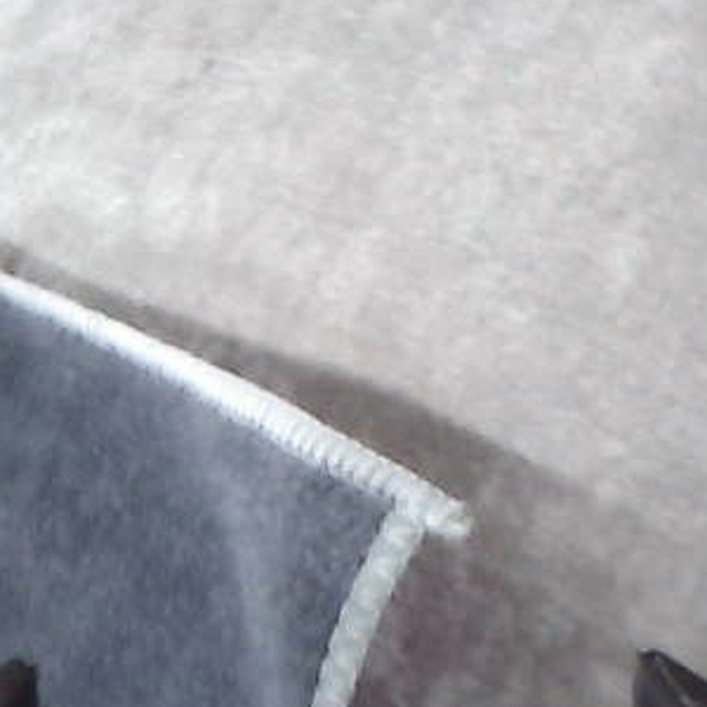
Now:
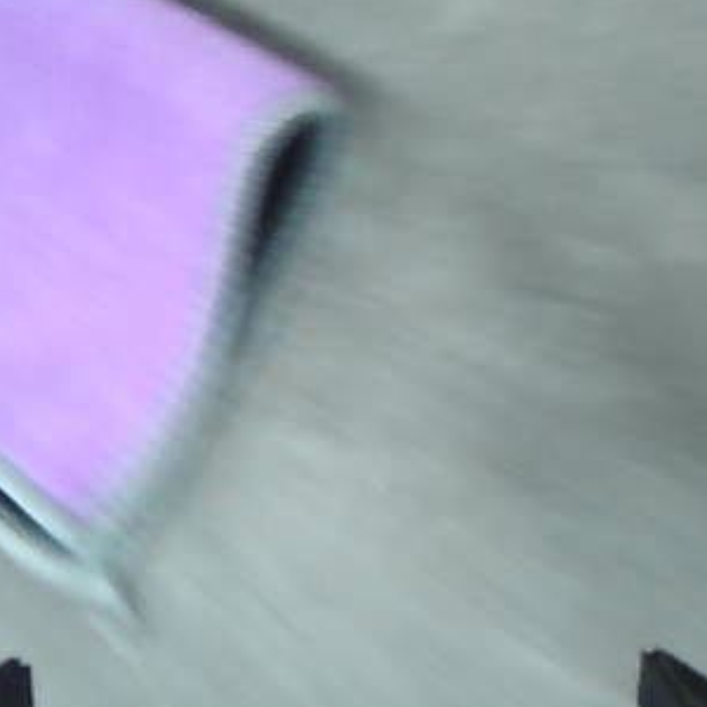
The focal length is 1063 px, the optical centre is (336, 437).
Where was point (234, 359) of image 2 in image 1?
out of view
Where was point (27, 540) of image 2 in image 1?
out of view
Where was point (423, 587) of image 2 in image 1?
out of view
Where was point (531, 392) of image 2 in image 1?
out of view
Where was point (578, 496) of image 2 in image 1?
out of view
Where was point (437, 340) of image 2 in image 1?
out of view
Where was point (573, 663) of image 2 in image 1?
out of view
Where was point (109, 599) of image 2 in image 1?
out of view
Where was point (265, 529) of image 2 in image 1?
out of view
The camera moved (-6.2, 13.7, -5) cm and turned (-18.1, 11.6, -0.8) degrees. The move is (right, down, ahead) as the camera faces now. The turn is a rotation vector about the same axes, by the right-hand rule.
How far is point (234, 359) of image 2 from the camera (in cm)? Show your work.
Same point in image 1: out of view, so can't triangulate
Depth by eye ≈ 23.4 cm
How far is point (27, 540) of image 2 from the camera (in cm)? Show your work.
Same point in image 1: out of view, so can't triangulate
Depth by eye ≈ 23.8 cm
